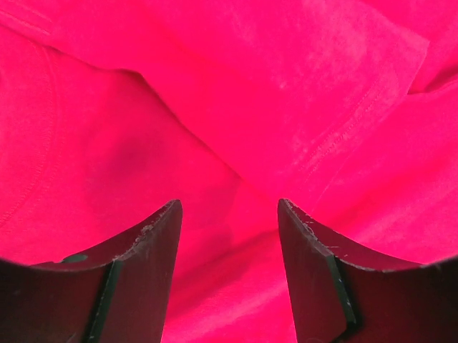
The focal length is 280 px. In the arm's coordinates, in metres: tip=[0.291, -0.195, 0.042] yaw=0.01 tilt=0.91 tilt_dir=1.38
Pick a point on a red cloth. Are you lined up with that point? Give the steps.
Red cloth: at (291, 103)
Spot straight below the gripper: (217, 201)
Gap right in the picture ~ 0.048 m
Gap up in the picture ~ 0.063 m
Picture right, in the arm's axes = (cos(yaw), sin(yaw)) = (cos(0.01), sin(0.01)) = (1.000, 0.010)
Picture up, in the arm's axes = (-sin(yaw), cos(yaw)) = (-0.010, 1.000)
Move = gap right * picture right + gap up * picture up = 0.048 * (1.000, 0.010) + 0.063 * (-0.010, 1.000) = (0.047, 0.063) m
Goal = tip + move = (0.291, -0.195) + (0.047, 0.063) = (0.338, -0.132) m
Length of the move = sqrt(0.047**2 + 0.063**2) = 0.079 m
Lined up (within 0.02 m)? 0.079 >= 0.02, so no
